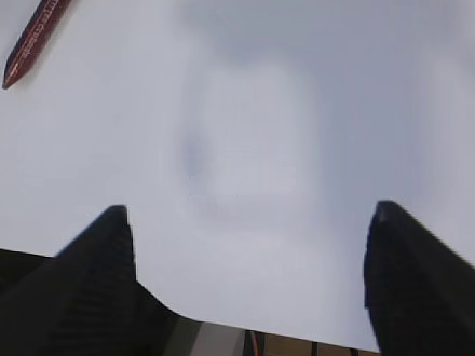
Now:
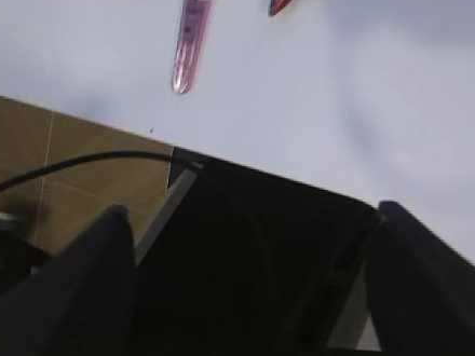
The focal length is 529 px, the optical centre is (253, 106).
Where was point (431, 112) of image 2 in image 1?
[172, 173]
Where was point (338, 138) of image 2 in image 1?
[87, 207]
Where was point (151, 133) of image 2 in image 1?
out of view
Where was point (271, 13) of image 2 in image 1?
[5, 86]
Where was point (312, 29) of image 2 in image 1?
[53, 99]
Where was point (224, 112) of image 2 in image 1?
out of view
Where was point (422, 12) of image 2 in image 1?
[156, 79]
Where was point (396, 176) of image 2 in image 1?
[146, 239]
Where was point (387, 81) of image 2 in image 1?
[129, 146]
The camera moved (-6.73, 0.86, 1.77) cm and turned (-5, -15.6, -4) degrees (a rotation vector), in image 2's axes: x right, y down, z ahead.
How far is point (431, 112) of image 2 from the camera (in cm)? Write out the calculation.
In image 1: (172, 173)
Lens distortion: small
With the camera's turn undone = (172, 173) rotated by (5, 15.6, 4) degrees = (314, 125)
Disparity in x = 314 - 431 = -117 px
Pixels from centre = 314 - 253 = 61 px
Depth = (focal length · move right - pixels from centre · move ahead) / disparity = (529 · (-6.73) - 61 · 1.77) / (-117) = (-3560.17 - 107.97) / (-117) = -3668.14 / (-117) = 31.4 cm
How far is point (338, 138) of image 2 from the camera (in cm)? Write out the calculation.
In image 1: (87, 207)
Lens distortion: small
With the camera's turn undone = (87, 207) rotated by (5, 15.6, 4) degrees = (233, 150)
Disparity in x = 233 - 338 = -105 px
Pixels from centre = 233 - 253 = -20 px
Depth = (focal length · move right - pixels from centre · move ahead) / disparity = (529 · (-6.73) - (-20) · 1.77) / (-105) = (-3560.17 - (-35.4)) / (-105) = -3524.77 / (-105) = 33.6 cm
